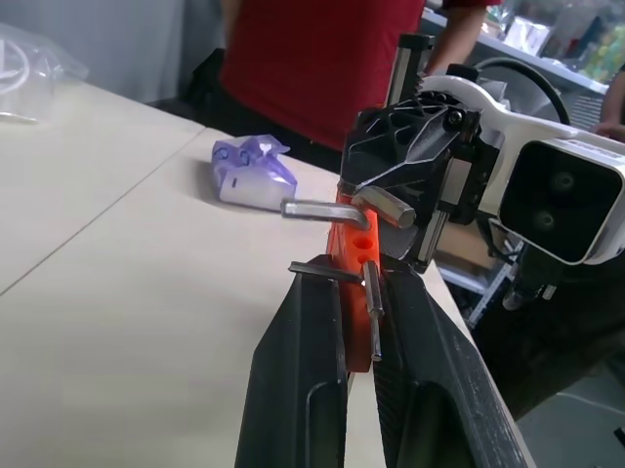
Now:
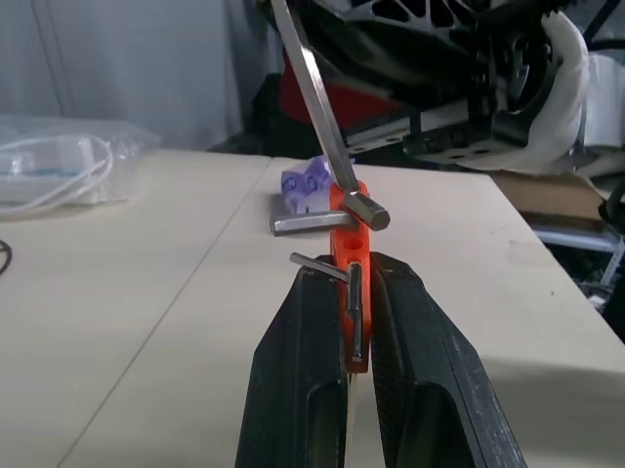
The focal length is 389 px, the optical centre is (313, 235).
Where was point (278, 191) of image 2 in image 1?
[208, 158]
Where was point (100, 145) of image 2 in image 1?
[15, 52]
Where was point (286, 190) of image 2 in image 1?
[217, 158]
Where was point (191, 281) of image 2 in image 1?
[98, 220]
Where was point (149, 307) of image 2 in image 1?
[44, 235]
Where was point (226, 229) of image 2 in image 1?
[145, 180]
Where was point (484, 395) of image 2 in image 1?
on the gripper
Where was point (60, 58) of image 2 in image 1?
out of view
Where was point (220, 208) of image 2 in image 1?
[142, 158]
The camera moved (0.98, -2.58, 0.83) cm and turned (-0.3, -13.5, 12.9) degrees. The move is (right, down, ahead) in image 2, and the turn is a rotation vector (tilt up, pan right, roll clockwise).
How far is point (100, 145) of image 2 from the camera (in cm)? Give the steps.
Match in image 1: (15, 52)
Lens distortion: small
Corrected for the turn = (15, 52) rotated by (0.3, 13.5, -12.9) degrees = (112, 127)
Parallax in y = 127 - 145 = -18 px
Pixels from centre = 127 - 235 = -108 px
Depth = (focal length * move down - pixels from centre * move ahead) / parallax = (389 * (-2.58) - (-108) * 0.83) / (-18) = (-1003.62 - (-89.64)) / (-18) = -913.98 / (-18) = 50.8 cm
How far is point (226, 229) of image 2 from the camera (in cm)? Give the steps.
Match in image 1: (145, 180)
Lens distortion: small
Corrected for the turn = (145, 180) rotated by (0.3, 13.5, -12.9) degrees = (237, 208)
Parallax in y = 208 - 229 = -21 px
Pixels from centre = 208 - 235 = -27 px
Depth = (focal length * move down - pixels from centre * move ahead) / parallax = (389 * (-2.58) - (-27) * 0.83) / (-21) = (-1003.62 - (-22.41)) / (-21) = -981.21 / (-21) = 46.7 cm
